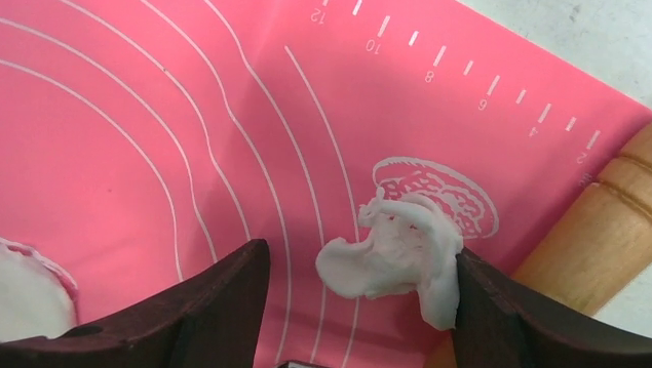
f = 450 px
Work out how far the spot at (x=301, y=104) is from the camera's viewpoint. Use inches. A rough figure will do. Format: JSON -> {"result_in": 6}
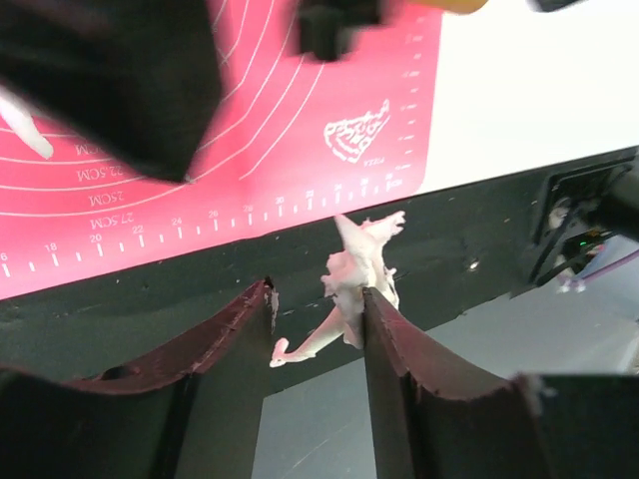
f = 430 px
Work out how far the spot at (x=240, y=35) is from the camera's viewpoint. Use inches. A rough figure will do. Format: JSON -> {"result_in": 8}
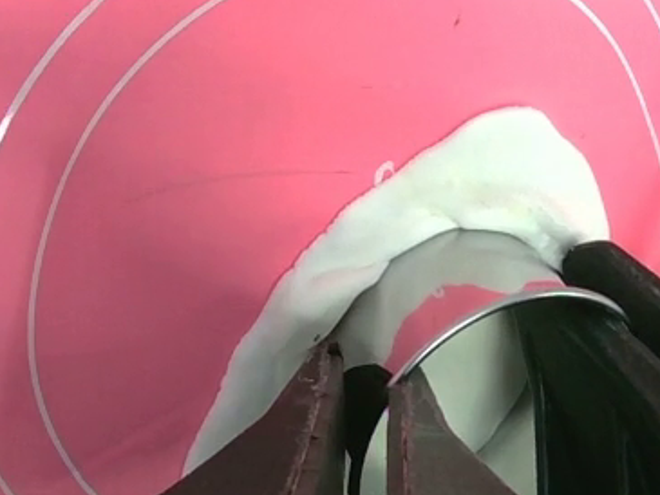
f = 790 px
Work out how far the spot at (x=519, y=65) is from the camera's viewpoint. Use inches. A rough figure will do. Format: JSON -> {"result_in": 6}
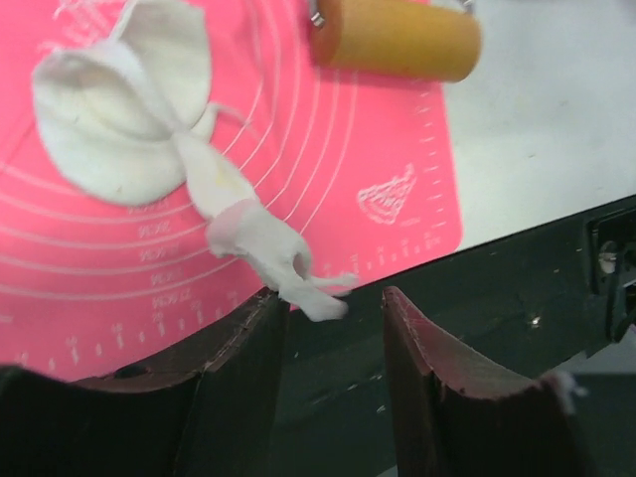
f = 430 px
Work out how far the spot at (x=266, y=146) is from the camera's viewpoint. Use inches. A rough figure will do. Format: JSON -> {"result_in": 9}
